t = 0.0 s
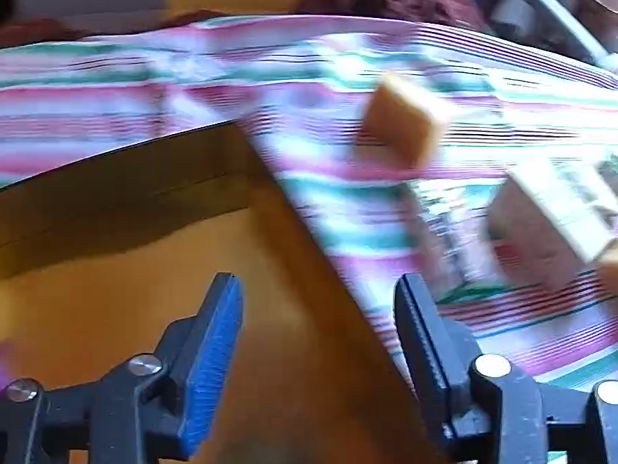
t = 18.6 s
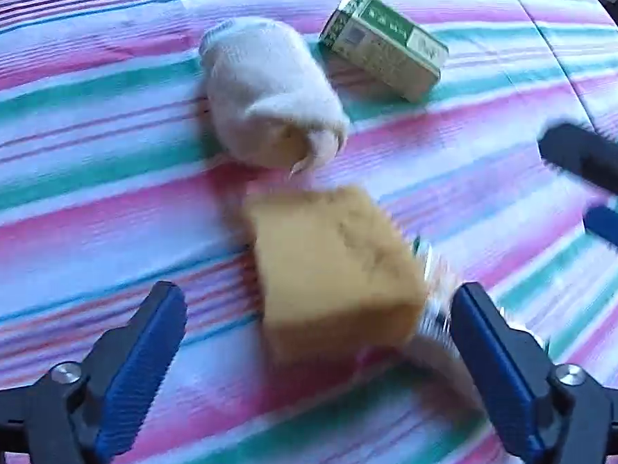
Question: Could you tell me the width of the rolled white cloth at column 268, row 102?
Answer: 6 cm

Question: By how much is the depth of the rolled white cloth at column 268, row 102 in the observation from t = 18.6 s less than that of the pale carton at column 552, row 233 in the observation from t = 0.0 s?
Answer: 11 cm

